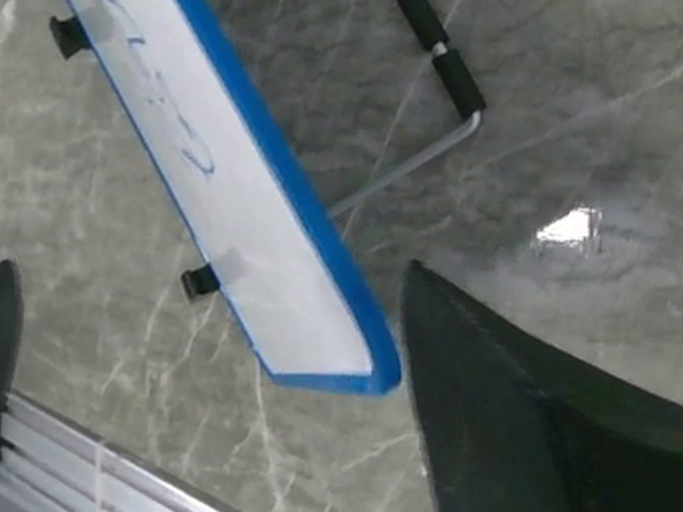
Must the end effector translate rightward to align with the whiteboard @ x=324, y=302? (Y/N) Y
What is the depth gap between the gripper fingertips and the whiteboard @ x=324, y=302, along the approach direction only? Around 0.017 meters to go.
